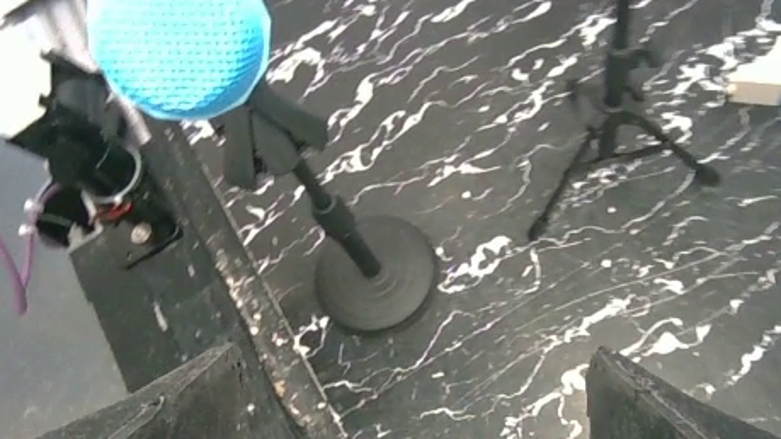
If the next step is grabbing the blue microphone located at [181, 16], which way, right or left in the camera image, should the gripper head?
Answer:
Left
Gust hitting the slim black tripod stand located at [618, 97] on its outward-facing side: would it move right or left in the photo?
Answer:
Left
If you covered the half of the photo that doesn't show the blue microphone located at [181, 16], which half would stay visible, right or left?
Answer:
Left
